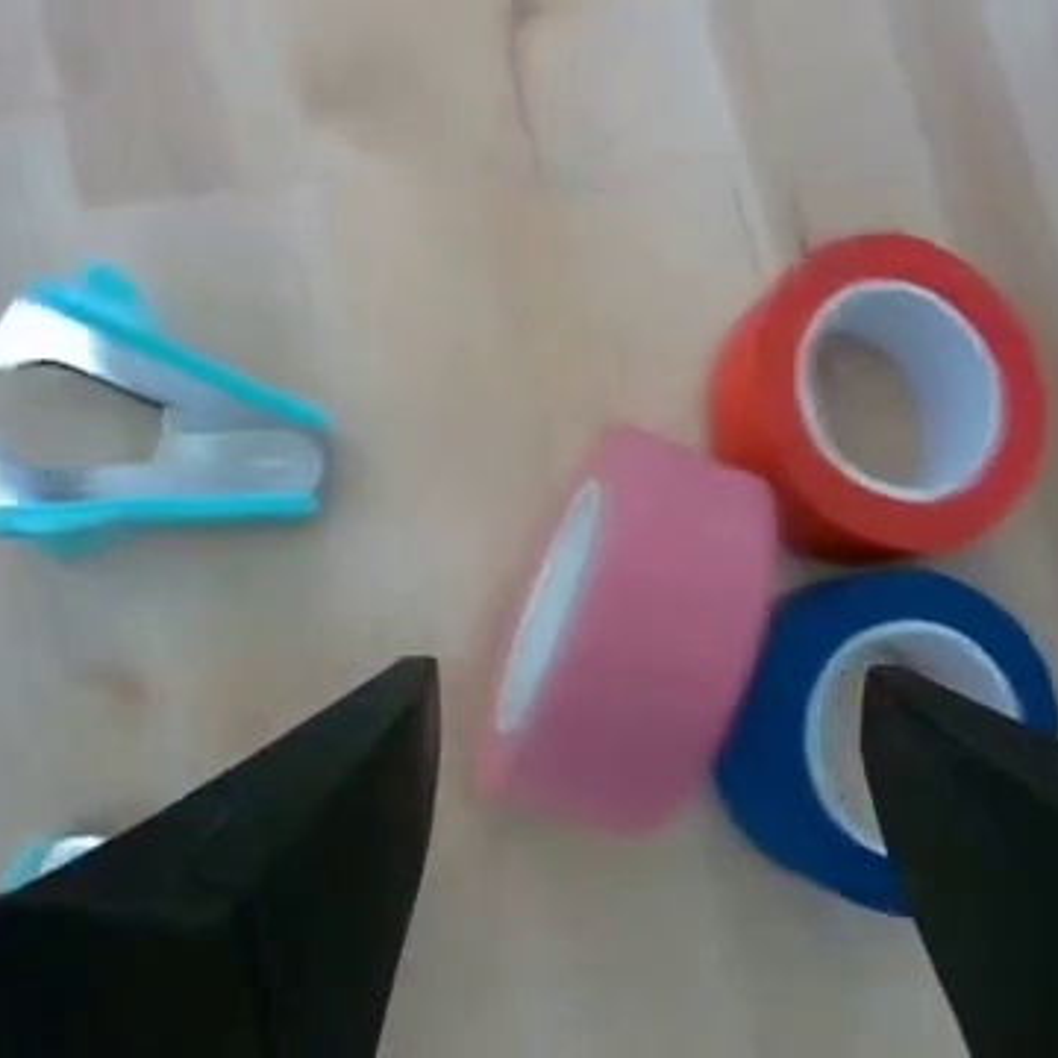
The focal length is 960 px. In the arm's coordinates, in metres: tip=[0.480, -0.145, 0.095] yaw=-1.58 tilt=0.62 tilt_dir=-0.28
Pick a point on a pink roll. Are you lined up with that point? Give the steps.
Pink roll: pixel (618, 636)
Going straight down, the gripper lands at: (608, 717)
Gap right in the picture ≈ 0.001 m
Gap up in the picture ≈ 0.011 m
Picture right, in the arm's axes = (cos(yaw), sin(yaw)) = (cos(-1.58), sin(-1.58)) = (-0.009, -1.000)
Picture up, in the arm's axes = (-sin(yaw), cos(yaw)) = (1.000, -0.009)
Move = gap right × picture right + gap up × picture up = 0.001 × (-0.009, -1.000) + 0.011 × (1.000, -0.009) = (0.011, -0.001) m
New position = tip + move = (0.480, -0.145) + (0.011, -0.001) = (0.491, -0.146) m
Length of the move = √(0.011² + (-0.001)²) = 0.011 m
Lined up (within 0.02 m)? 0.011 < 0.02, so yes
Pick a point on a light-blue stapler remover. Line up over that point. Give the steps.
Light-blue stapler remover: pixel (148, 456)
Going straight down, the gripper lands at: (608, 717)
Gap right in the picture ≈ -0.074 m
Gap up in the picture ≈ 0.049 m
Picture right, in the arm's axes = (cos(yaw), sin(yaw)) = (cos(-1.58), sin(-1.58)) = (-0.009, -1.000)
Picture up, in the arm's axes = (-sin(yaw), cos(yaw)) = (1.000, -0.009)
Move = gap right × picture right + gap up × picture up = -0.074 × (-0.009, -1.000) + 0.049 × (1.000, -0.009) = (0.050, 0.074) m
New position = tip + move = (0.480, -0.145) + (0.050, 0.074) = (0.530, -0.071) m
Length of the move = √(0.050² + 0.074²) = 0.089 m
Already lined up (within 0.02 m)? 0.089 ≥ 0.02, so no
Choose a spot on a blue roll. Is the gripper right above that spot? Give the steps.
Blue roll: pixel (792, 797)
Going straight down, the gripper lands at: (608, 717)
Gap right in the picture ≈ 0.037 m
Gap up in the picture ≈ -0.011 m
Picture right, in the arm's axes = (cos(yaw), sin(yaw)) = (cos(-1.58), sin(-1.58)) = (-0.009, -1.000)
Picture up, in the arm's axes = (-sin(yaw), cos(yaw)) = (1.000, -0.009)
Move = gap right × picture right + gap up × picture up = 0.037 × (-0.009, -1.000) + (-0.011) × (1.000, -0.009) = (-0.011, -0.037) m
New position = tip + move = (0.480, -0.145) + (-0.011, -0.037) = (0.469, -0.182) m
Length of the move = √((-0.011)² + (-0.037)²) = 0.039 m
Lined up (within 0.02 m)? 0.039 ≥ 0.02, so no
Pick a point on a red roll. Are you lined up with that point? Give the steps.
Red roll: pixel (883, 398)
Going straight down, the gripper lands at: (608, 717)
Gap right in the picture ≈ 0.071 m
Gap up in the picture ≈ 0.071 m
Picture right, in the arm's axes = (cos(yaw), sin(yaw)) = (cos(-1.58), sin(-1.58)) = (-0.009, -1.000)
Picture up, in the arm's axes = (-sin(yaw), cos(yaw)) = (1.000, -0.009)
Move = gap right × picture right + gap up × picture up = 0.071 × (-0.009, -1.000) + 0.071 × (1.000, -0.009) = (0.070, -0.072) m
New position = tip + move = (0.480, -0.145) + (0.070, -0.072) = (0.550, -0.217) m
Length of the move = √(0.070² + (-0.072)²) = 0.100 m
Lined up (within 0.02 m)? 0.100 ≥ 0.02, so no
